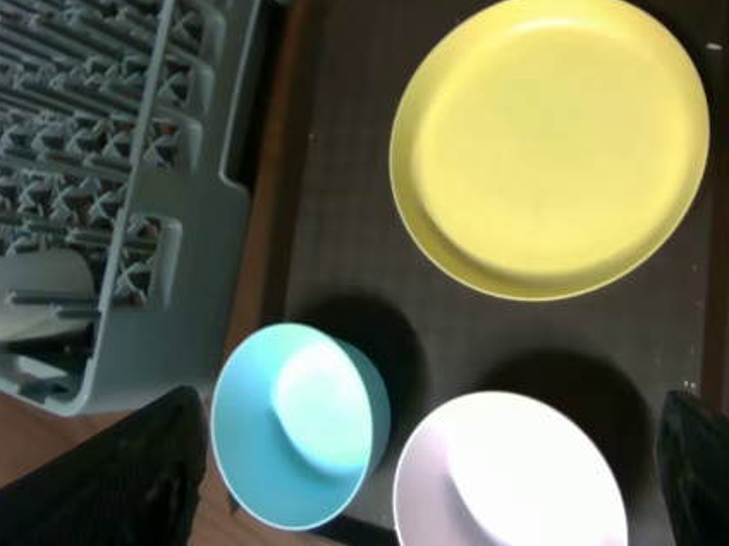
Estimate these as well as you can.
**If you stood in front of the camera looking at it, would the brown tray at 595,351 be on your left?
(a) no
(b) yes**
(b) yes

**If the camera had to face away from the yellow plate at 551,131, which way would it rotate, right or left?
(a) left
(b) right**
(a) left

